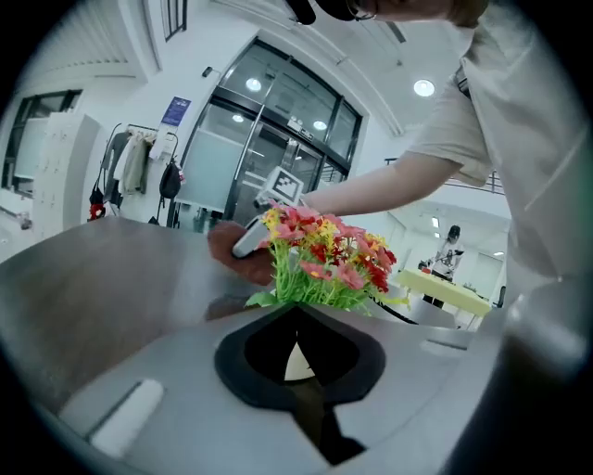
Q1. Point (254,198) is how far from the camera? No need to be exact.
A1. 248 centimetres.

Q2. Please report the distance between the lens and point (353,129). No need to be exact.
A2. 336 centimetres.

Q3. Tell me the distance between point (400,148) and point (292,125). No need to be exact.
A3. 365 centimetres.

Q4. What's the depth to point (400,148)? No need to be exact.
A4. 347 centimetres.

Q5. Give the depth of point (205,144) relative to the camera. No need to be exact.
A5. 179 centimetres.

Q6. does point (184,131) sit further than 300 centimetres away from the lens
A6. No.

